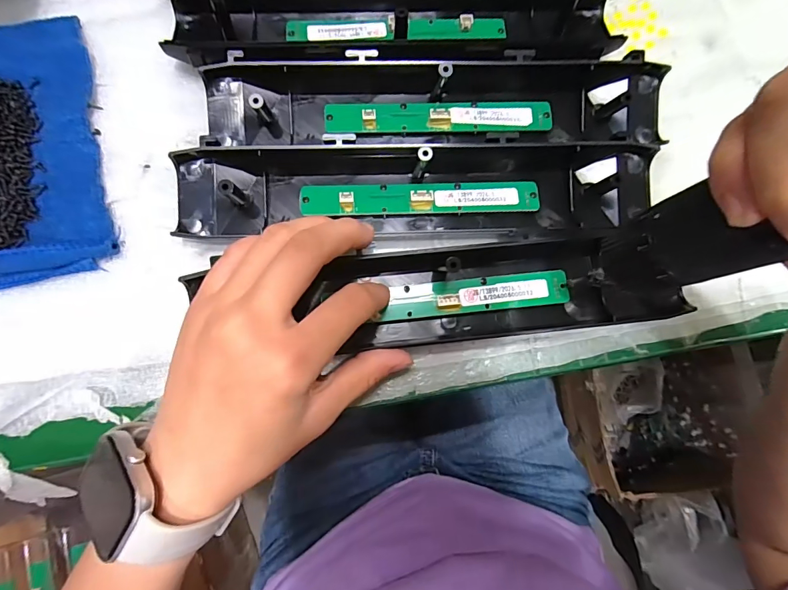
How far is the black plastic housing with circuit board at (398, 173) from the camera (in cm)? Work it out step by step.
Opposite edges: (177, 197), (649, 194)
Physical size ≈ 27.0 cm
Size in the image = sqrt((649 - 177)^2 + (197 - 194)^2) = 472 px
Focal length ≈ 420 px
Distance from the camera = focal length * physical size / size in the image = 420 * 27.0 / 472 = 24.0 cm
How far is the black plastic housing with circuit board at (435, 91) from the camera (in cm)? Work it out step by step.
Opposite edges: (206, 97), (658, 97)
Physical size ≈ 27.0 cm
Size in the image = 658 - 206 = 452 px
Distance from the camera = focal length * physical size / size in the image = 420 * 27.0 / 452 = 25.1 cm
